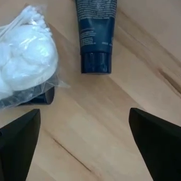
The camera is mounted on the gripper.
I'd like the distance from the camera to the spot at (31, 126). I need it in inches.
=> It's 3.3 in away.
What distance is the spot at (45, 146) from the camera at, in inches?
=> Its depth is about 7.4 in.
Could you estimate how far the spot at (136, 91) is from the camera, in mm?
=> 182 mm, roughly.
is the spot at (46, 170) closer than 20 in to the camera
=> Yes.
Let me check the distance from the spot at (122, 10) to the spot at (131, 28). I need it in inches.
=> Around 0.8 in.
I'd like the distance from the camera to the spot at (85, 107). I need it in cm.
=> It's about 18.2 cm away.
